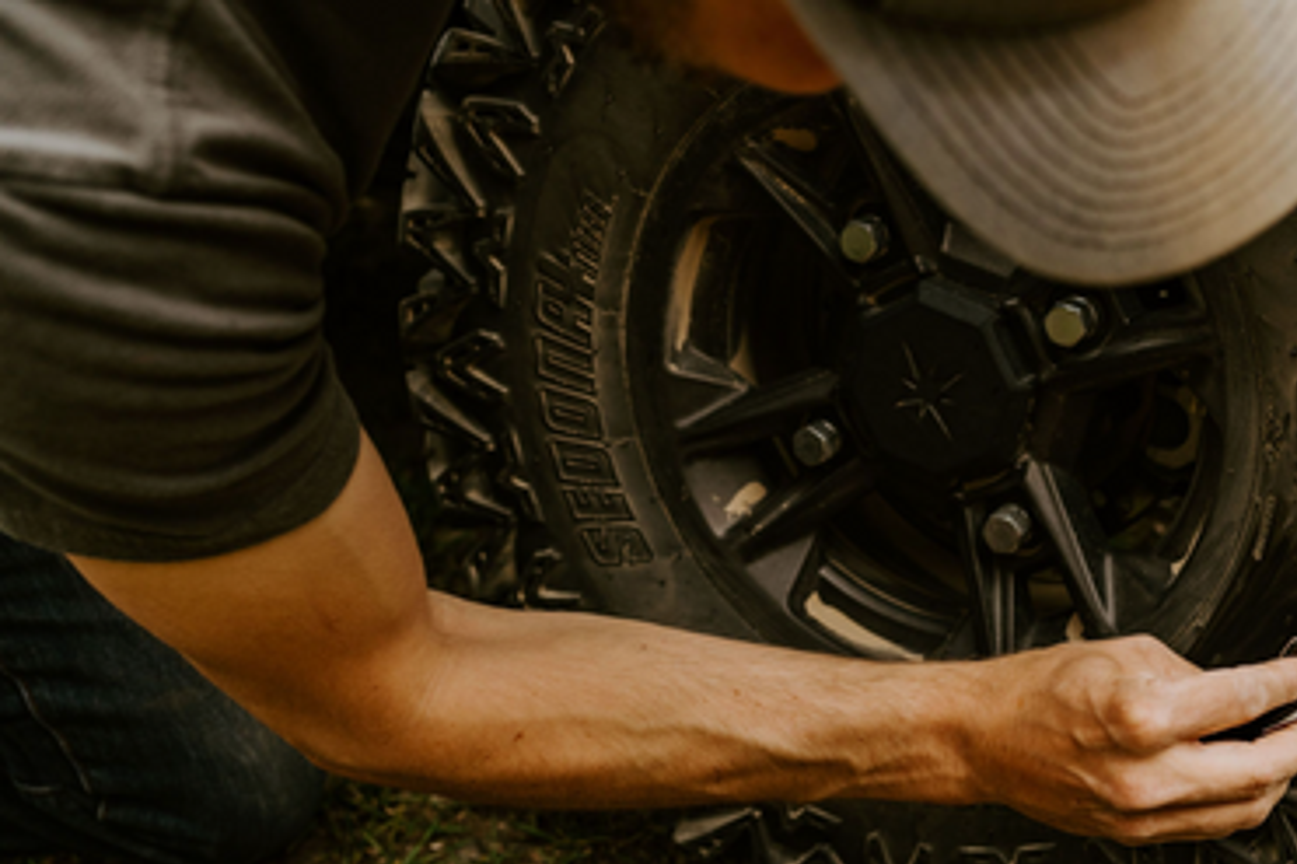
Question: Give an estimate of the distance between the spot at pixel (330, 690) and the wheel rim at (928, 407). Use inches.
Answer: ~13.1in

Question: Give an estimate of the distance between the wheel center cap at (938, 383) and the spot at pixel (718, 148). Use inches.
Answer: ~6.8in

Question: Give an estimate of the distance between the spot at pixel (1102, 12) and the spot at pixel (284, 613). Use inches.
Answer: ~17.1in

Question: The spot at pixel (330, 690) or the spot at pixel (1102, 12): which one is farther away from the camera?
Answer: the spot at pixel (330, 690)

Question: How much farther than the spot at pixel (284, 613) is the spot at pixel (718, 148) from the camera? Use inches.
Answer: ~7.1in

